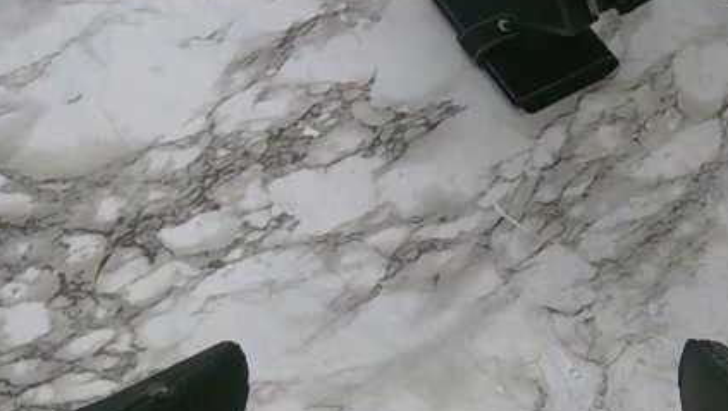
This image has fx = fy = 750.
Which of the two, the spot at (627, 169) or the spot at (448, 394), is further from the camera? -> the spot at (627, 169)
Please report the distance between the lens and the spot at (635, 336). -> 37.9 cm
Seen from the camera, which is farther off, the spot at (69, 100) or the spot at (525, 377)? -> the spot at (69, 100)
